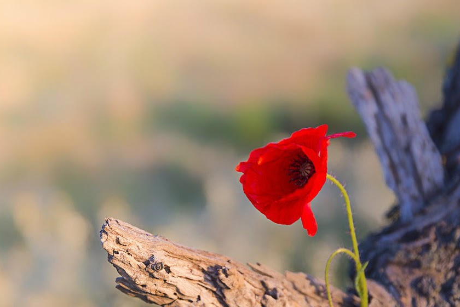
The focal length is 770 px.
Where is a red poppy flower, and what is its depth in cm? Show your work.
Location: (288, 176)
Opposite edges: (263, 213), (323, 124)
Apparent size = √((323 - 263)² + (213 - 124)²) = 107 px
Actual size ≈ 5.6 cm
Depth = focal length × actual size / apparent size = 770 × 5.6 / 107 = 40.3 cm
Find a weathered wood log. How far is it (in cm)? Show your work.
Location: (398, 137)
Opposite edges: (370, 73), (424, 204)
Apparent size = √((424 - 370)² + (204 - 73)²) = 142 px
Actual size ≈ 10.3 cm
Depth = focal length × actual size / apparent size = 770 × 10.3 / 142 = 55.9 cm
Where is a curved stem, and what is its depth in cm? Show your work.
Location: (353, 254)
Opposite edges: (334, 177), (361, 306)
Apparent size = √((361 - 334)² + (306 - 177)²) = 132 px
Actual size ≈ 7.5 cm
Depth = focal length × actual size / apparent size = 770 × 7.5 / 132 = 43.8 cm
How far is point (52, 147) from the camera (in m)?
0.651
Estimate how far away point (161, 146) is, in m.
0.701
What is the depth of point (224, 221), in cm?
69.0
